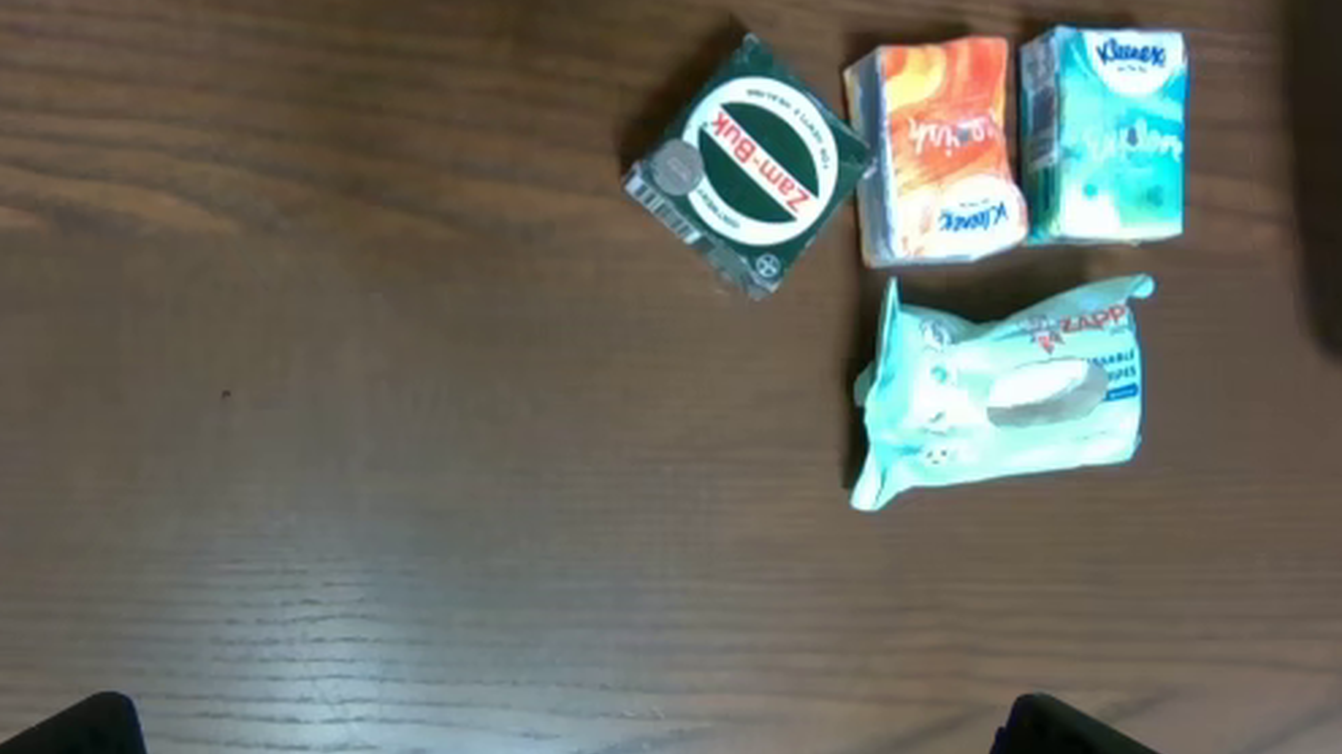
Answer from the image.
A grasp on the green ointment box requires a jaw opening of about 6.1 cm.
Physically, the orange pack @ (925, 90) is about 7.2 cm in length.
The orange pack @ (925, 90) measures 4.8 cm across.
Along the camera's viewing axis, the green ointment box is 29.5 cm out.
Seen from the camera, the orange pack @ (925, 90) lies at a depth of 29.7 cm.
